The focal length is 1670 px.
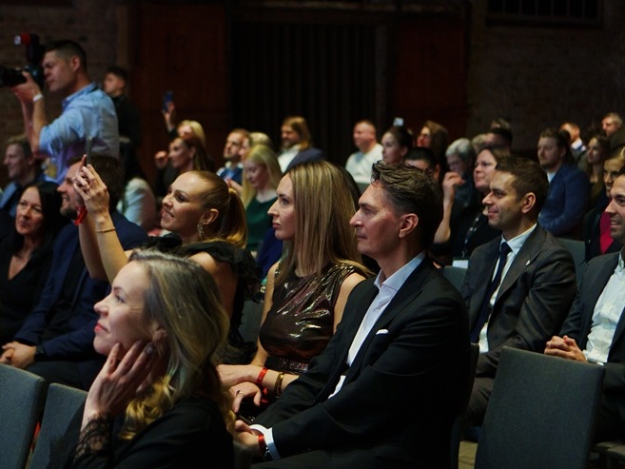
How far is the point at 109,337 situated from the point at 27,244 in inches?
180

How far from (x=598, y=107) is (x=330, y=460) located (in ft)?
64.7

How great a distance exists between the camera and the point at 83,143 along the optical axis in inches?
366

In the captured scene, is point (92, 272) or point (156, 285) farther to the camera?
point (92, 272)

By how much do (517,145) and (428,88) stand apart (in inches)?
87.7

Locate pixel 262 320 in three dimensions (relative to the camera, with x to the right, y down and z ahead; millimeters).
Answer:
(-199, 337, 6597)

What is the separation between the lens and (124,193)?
1010cm

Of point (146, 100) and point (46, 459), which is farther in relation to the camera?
point (146, 100)

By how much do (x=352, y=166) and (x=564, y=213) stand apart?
4.93m

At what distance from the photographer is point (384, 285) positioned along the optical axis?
5.06m

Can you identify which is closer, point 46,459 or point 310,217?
point 46,459

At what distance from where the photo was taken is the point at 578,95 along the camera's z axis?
23.6 meters

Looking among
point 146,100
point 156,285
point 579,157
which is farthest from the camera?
point 146,100

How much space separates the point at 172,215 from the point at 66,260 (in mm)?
1296

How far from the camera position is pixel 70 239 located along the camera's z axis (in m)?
7.61

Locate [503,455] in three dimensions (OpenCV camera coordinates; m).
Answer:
(0.60, 0.69, 5.24)

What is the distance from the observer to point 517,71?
22657mm

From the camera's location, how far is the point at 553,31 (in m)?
23.1

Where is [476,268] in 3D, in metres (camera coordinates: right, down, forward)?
(0.72, 0.15, 7.37)

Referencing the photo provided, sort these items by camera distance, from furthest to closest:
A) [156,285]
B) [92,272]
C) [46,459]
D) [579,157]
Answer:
[579,157]
[92,272]
[46,459]
[156,285]

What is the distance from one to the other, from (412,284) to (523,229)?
7.81 ft

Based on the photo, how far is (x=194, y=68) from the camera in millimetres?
18757

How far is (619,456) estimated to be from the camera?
5.62 meters
